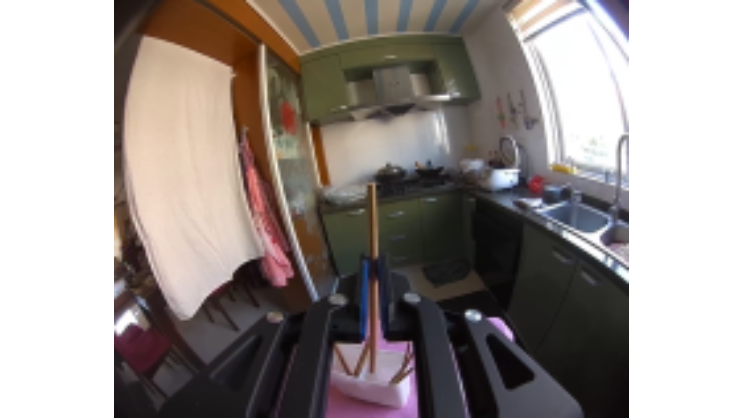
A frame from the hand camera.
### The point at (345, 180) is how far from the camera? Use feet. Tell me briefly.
7.2 ft from the camera.

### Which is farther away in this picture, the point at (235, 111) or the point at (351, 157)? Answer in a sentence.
The point at (351, 157) is more distant.

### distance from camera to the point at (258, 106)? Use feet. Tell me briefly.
Approximately 3.3 ft.

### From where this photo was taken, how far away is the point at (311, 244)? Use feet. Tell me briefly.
Roughly 4.8 ft from the viewpoint.

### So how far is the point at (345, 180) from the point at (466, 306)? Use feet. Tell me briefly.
roughly 5.7 ft

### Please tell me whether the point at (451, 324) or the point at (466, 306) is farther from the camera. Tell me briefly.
The point at (466, 306), by depth.

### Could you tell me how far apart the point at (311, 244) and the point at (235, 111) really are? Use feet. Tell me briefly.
About 3.8 ft apart.

